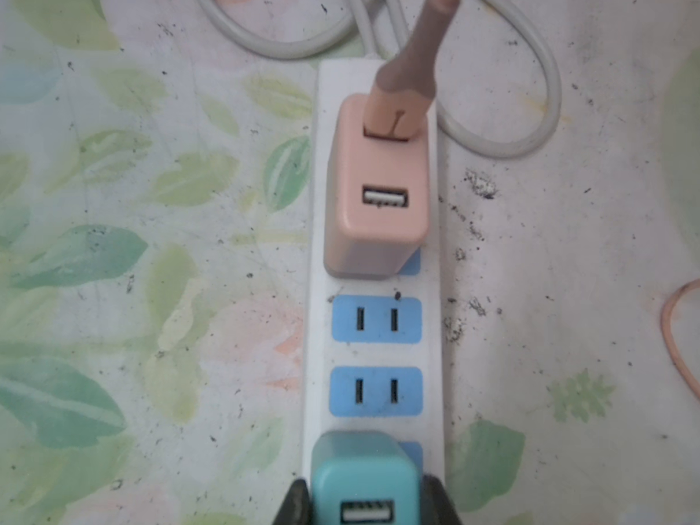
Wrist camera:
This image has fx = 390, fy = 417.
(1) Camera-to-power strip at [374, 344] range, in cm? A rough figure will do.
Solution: ~14 centimeters
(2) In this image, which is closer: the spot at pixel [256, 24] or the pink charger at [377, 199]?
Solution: The pink charger at [377, 199]
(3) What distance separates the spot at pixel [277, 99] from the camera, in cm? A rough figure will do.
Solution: ~19 centimeters
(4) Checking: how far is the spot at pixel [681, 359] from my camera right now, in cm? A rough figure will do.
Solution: ~19 centimeters
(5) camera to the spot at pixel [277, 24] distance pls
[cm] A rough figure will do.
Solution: ~20 centimeters
